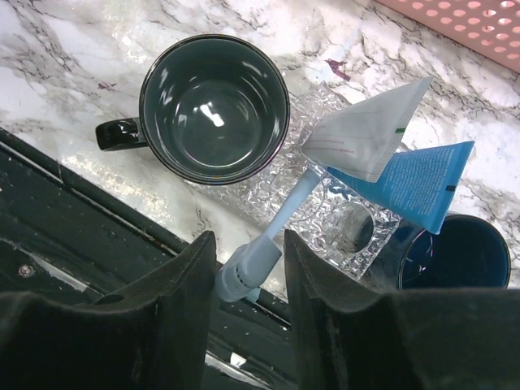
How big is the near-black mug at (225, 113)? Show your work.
Actual span ≈ 8.9 cm
Opposite edges: (143, 84), (285, 134)
Apparent span = sqrt((285 - 143)^2 + (134 - 84)^2) = 151 px
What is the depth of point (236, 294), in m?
0.165
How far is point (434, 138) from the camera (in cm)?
31.1
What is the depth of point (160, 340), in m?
0.068
